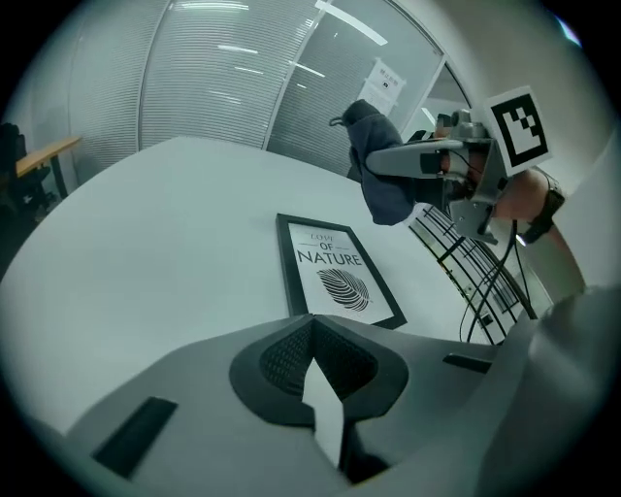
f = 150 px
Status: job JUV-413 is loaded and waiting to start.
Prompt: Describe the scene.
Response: A wide fisheye view looks over a white table in a room with ribbed, translucent partitions. A black-framed print lies on the table, and on the right a hand-held gripper with a black-and-white square marker holds a dark cloth. The jaws of another gripper fill the bottom of the view.

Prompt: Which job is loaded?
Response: The loaded job is JUV-413.

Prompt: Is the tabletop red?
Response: No, the tabletop is white.

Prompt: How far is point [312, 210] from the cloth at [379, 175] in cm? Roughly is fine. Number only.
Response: 17

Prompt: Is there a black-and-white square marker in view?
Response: Yes, on the right.

